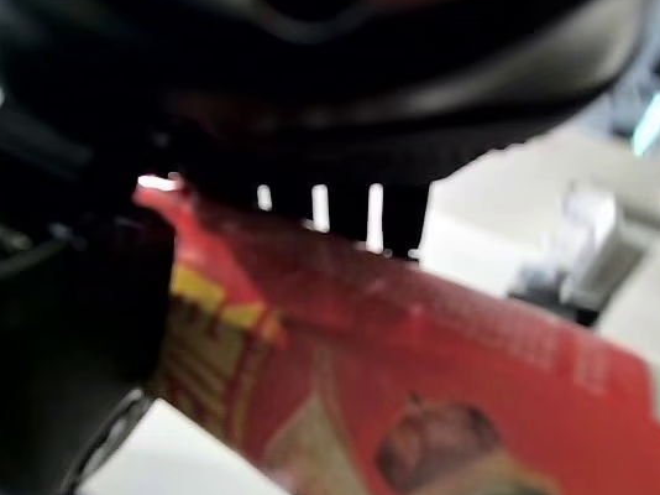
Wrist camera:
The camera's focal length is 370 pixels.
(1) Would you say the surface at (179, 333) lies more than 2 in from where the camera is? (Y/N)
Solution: Y
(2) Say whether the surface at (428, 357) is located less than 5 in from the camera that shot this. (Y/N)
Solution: Y
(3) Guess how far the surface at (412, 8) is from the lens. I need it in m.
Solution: Roughly 0.046 m.
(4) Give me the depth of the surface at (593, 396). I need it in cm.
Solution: I'd say 6.2 cm.
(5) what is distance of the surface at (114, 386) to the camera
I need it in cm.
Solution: The camera is 7.5 cm from the surface at (114, 386).
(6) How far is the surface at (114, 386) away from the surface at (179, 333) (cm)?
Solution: It's about 1.6 cm.
